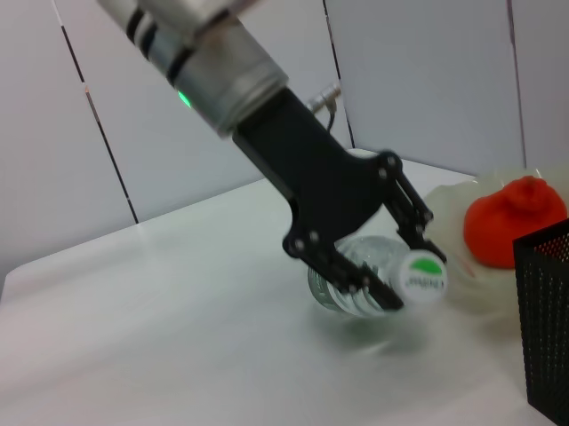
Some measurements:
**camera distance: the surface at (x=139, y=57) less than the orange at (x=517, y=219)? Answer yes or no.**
no

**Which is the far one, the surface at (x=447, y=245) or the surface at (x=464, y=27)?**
the surface at (x=464, y=27)

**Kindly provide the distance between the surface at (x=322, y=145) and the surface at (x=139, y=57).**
563 mm

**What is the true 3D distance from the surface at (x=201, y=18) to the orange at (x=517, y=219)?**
306 mm

